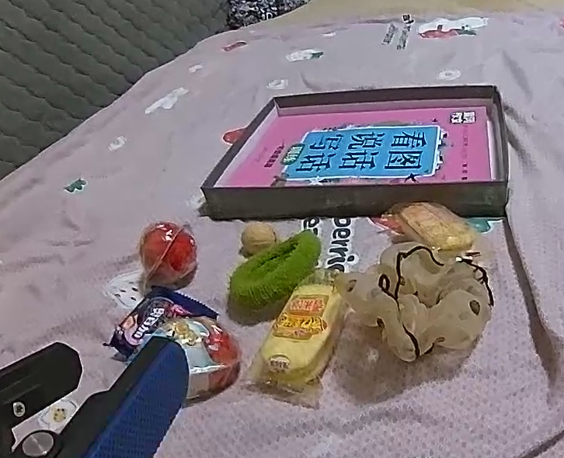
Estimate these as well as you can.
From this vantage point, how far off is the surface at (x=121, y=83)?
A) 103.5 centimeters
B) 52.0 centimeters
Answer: A
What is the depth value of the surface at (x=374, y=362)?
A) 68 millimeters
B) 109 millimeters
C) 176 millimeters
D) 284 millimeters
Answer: D
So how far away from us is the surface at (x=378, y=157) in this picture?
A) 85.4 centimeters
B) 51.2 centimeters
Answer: B
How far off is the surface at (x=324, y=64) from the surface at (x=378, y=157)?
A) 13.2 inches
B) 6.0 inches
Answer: A
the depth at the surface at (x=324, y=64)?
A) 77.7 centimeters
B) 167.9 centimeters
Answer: A
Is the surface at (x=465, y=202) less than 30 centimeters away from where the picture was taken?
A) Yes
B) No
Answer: B
